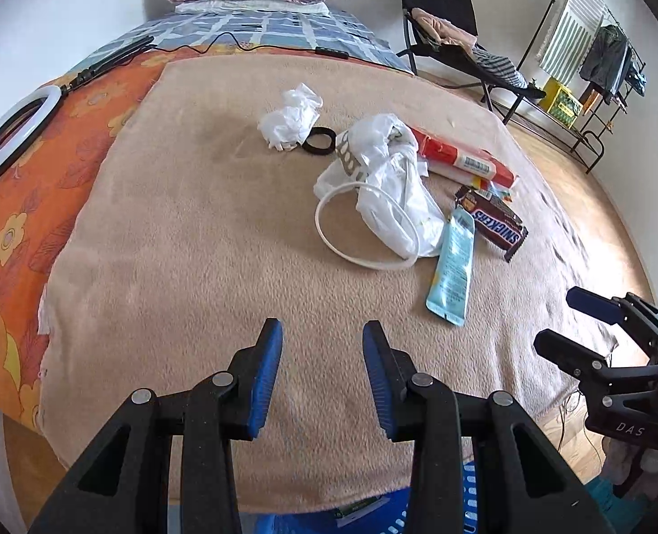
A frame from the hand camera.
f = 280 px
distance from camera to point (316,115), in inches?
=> Around 8.7 inches.
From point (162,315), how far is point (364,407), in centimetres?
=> Around 13.0 centimetres.
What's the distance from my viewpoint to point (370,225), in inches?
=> Around 7.3 inches.
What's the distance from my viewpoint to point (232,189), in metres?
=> Around 0.195 metres.
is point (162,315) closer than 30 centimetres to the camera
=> Yes.
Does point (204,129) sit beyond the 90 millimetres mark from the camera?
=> Yes.
